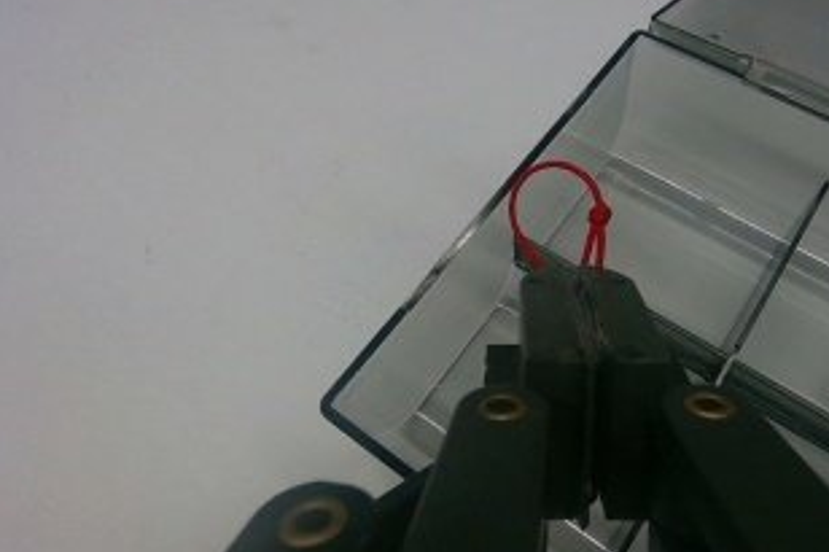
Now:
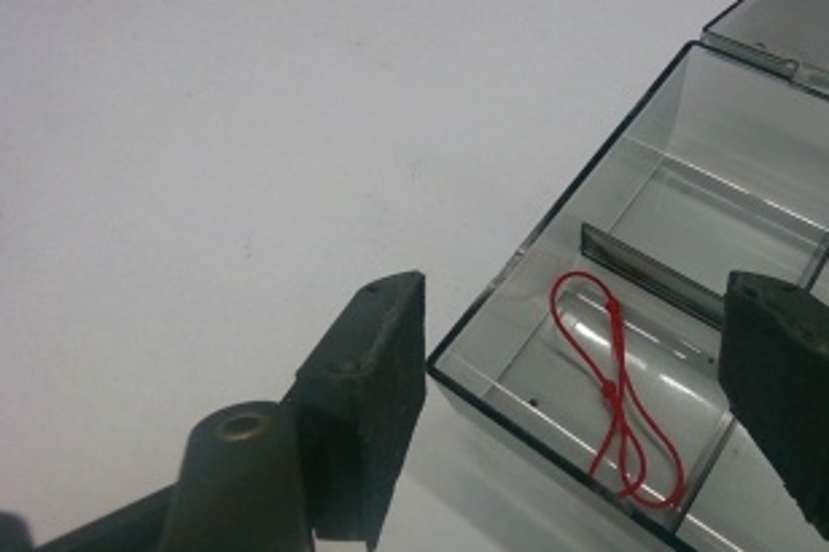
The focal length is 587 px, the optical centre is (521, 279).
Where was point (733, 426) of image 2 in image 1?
hidden
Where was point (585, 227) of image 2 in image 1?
[517, 236]
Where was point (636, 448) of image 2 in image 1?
hidden
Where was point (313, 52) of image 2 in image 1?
[233, 32]
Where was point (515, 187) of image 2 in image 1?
[450, 187]
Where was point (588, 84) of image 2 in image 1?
[533, 74]
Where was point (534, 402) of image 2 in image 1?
hidden
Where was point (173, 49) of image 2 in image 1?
[73, 24]
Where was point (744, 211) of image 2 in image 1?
[695, 217]
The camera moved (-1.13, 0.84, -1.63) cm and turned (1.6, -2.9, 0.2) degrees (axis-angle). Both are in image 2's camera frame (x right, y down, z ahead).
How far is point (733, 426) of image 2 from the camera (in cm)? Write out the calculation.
In image 1: hidden, so can't triangulate
Depth ≈ 15.9 cm
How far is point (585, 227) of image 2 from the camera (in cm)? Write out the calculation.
In image 1: (517, 236)
Lens distortion: small
With the camera's turn undone = (517, 236) rotated by (-1.6, 2.9, -0.2) degrees = (547, 252)
Parallax in x = 547 - 585 = -38 px
Pixels from centre = 547 - 521 = 26 px
Depth = (focal length * move right - pixels from centre * move ahead) / parallax = (587 * (-1.13) - 26 * (-1.63)) / (-38) = (-663.31 - (-42.38)) / (-38) = -620.93 / (-38) = 16.3 cm
